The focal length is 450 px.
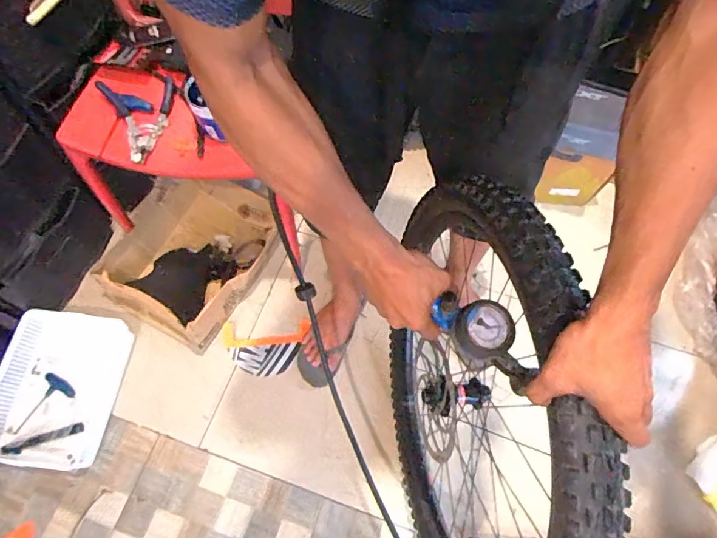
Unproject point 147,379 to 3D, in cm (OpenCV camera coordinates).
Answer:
(-50.9, 26.6, 108.0)

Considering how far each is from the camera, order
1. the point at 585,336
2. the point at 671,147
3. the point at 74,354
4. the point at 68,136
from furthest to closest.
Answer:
the point at 74,354 → the point at 68,136 → the point at 585,336 → the point at 671,147

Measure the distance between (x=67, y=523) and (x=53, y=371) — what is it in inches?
13.47

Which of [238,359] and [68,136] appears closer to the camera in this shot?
[68,136]

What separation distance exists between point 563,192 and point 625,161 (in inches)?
38.41

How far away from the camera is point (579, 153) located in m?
1.09

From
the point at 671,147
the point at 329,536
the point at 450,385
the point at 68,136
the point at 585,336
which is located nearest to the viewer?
the point at 671,147

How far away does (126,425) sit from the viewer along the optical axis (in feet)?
3.38

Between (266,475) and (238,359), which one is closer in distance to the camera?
(266,475)

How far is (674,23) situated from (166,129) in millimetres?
791

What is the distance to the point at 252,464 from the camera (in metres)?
1.00

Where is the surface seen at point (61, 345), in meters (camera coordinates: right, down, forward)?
(-0.716, 0.185, 1.070)

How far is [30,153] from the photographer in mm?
909

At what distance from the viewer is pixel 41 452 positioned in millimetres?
984

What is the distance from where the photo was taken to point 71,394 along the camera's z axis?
104.9cm

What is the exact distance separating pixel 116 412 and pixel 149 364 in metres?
0.13

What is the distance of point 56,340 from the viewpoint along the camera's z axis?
106.7 cm

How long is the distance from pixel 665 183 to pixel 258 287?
98.8 cm

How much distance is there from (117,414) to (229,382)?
0.851 ft

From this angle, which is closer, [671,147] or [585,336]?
[671,147]

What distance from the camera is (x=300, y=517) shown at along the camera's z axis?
0.96 m

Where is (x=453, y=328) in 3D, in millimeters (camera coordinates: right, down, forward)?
(105, 67, 506)

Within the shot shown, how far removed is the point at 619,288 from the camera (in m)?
0.37
